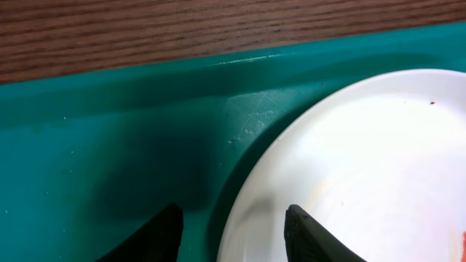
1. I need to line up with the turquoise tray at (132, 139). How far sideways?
2 inches to the left.
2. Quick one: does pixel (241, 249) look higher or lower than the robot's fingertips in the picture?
Lower.
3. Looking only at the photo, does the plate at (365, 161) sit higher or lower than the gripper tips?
Higher.
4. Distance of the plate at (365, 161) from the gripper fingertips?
3 inches.
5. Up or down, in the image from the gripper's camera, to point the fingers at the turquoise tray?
Up.
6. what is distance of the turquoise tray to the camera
5 inches.
